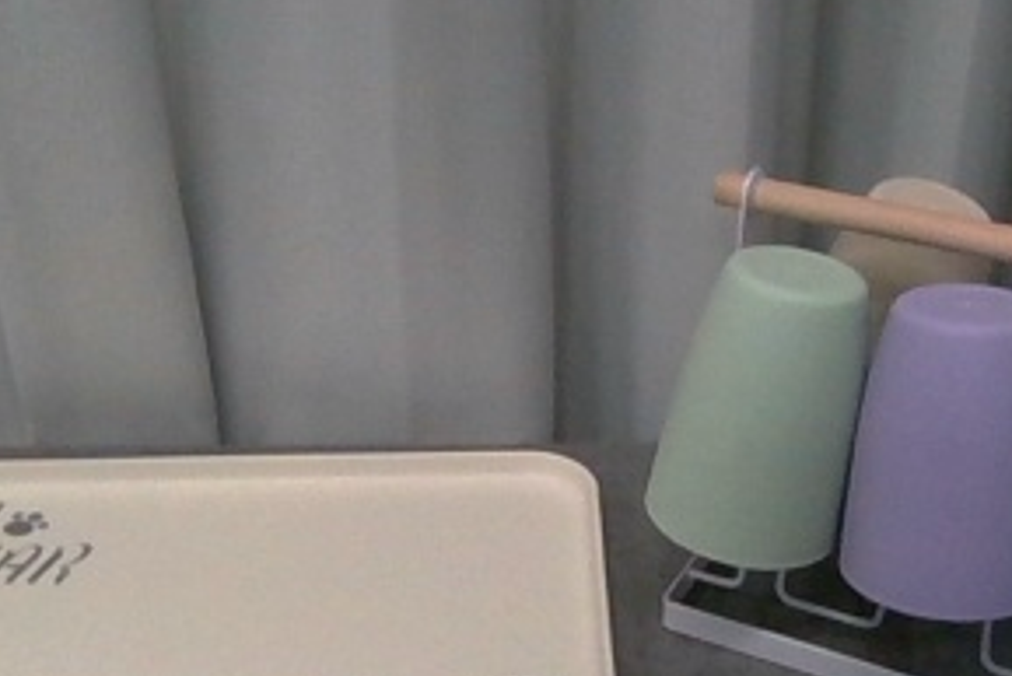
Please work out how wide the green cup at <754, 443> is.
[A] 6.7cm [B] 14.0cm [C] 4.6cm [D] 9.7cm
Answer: A
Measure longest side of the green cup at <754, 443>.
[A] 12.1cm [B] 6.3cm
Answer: A
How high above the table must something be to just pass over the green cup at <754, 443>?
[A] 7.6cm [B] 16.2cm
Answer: B
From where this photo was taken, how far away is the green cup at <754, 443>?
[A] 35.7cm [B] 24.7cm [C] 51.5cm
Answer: C
